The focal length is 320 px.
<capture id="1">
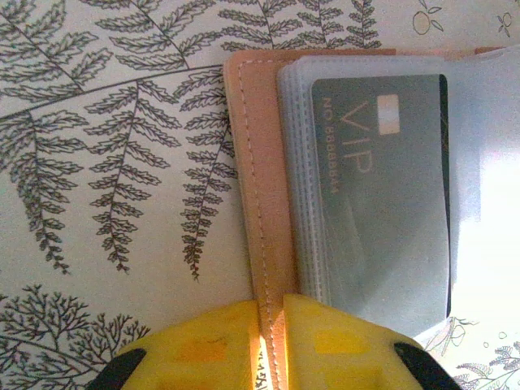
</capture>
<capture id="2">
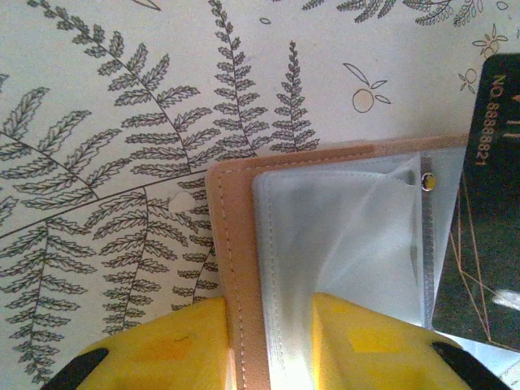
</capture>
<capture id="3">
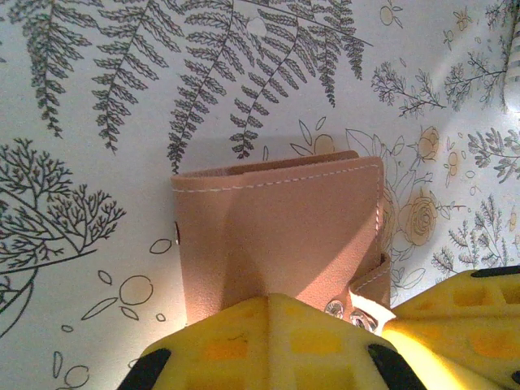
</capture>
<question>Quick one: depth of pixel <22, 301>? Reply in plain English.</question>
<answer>The depth of pixel <22, 301> is 3.0 inches.</answer>
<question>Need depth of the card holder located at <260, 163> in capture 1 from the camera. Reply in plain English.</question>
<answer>Along the camera's viewing axis, the card holder located at <260, 163> in capture 1 is 3.3 inches out.</answer>
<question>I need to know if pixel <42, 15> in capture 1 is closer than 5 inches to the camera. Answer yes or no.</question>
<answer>Yes</answer>
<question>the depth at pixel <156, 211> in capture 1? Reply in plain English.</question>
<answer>By my estimate, pixel <156, 211> in capture 1 is 3.1 inches from the camera.</answer>
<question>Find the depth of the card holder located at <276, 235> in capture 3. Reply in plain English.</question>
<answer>Looking through the camera, the card holder located at <276, 235> in capture 3 is about 3.6 inches away.</answer>
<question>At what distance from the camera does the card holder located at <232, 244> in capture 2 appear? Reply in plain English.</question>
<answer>The distance between the camera and the card holder located at <232, 244> in capture 2 comes out to 3.6 inches.</answer>
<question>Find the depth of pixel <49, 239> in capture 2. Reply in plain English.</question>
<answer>Pixel <49, 239> in capture 2 sits 3.1 inches from the camera.</answer>
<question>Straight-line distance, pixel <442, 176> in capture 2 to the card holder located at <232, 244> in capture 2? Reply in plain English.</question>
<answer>Measured in 3D, the distance from pixel <442, 176> in capture 2 to the card holder located at <232, 244> in capture 2 is 3.2 inches.</answer>
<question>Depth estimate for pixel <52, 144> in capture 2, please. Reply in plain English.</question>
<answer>Seen from the camera, pixel <52, 144> in capture 2 lies at a depth of 3.0 inches.</answer>
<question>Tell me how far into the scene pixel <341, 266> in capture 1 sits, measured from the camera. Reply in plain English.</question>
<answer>From where the picture was taken, pixel <341, 266> in capture 1 is about 3.5 inches away.</answer>
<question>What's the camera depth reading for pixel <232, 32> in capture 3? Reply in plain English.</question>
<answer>Pixel <232, 32> in capture 3 is at a depth of 3.8 inches.</answer>
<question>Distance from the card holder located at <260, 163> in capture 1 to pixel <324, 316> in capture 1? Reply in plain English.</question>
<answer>The vector from pixel <324, 316> in capture 1 to the card holder located at <260, 163> in capture 1 has a length of 1.6 inches.</answer>
